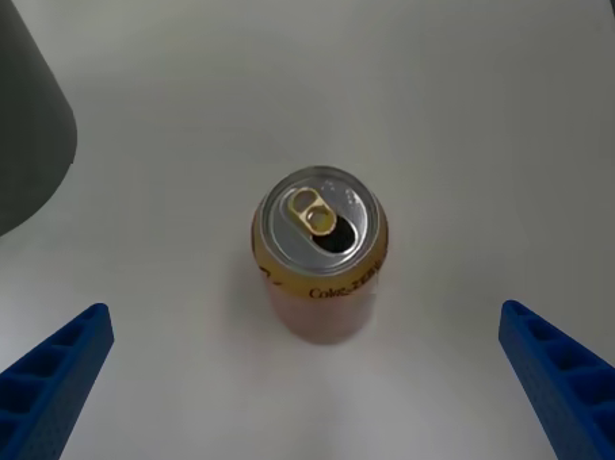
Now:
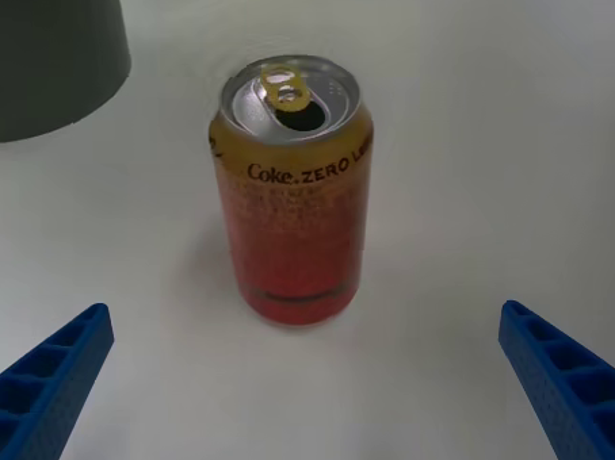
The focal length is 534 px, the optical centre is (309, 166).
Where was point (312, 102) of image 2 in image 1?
[338, 217]
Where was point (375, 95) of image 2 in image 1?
[322, 86]
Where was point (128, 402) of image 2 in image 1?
[233, 450]
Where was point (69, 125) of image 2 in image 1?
[45, 202]
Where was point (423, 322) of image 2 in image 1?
[431, 305]
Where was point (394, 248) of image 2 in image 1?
[389, 244]
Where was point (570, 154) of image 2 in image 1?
[503, 108]
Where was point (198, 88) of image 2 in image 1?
[152, 123]
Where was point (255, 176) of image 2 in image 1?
[316, 296]
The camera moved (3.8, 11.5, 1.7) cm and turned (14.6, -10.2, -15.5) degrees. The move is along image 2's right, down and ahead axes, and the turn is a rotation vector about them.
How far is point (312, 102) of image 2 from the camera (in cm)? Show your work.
In image 1: (338, 217)
Lens distortion: small
Corrected for the turn = (338, 217) rotated by (-14.6, 10.2, 15.5) degrees = (404, 383)
Parallax in y = 383 - 102 = 281 px
Pixels from centre = 383 - 166 = 217 px
Depth = (focal length * move down - pixels from centre * move ahead) / parallax = (534 * 11.5 - 217 * 1.7) / 281 = (6141 - 368.9) / 281 = 5772.1 / 281 = 20.5 cm
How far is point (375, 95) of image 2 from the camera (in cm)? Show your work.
In image 1: (322, 86)
Lens distortion: small
Corrected for the turn = (322, 86) rotated by (-14.6, 10.2, 15.5) degrees = (421, 241)
Parallax in y = 241 - 95 = 146 px
Pixels from centre = 241 - 166 = 75 px
Depth = (focal length * move down - pixels from centre * move ahead) / parallax = (534 * 11.5 - 75 * 1.7) / 146 = (6141 - 127.5) / 146 = 6013.5 / 146 = 41.2 cm
